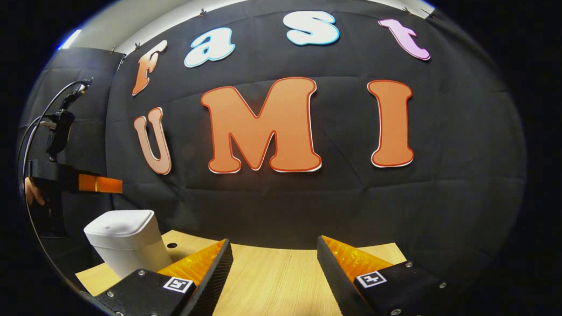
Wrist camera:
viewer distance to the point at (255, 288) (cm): 37.1
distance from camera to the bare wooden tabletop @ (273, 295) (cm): 34.1
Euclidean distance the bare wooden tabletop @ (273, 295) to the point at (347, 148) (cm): 53.8
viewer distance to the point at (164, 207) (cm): 64.8
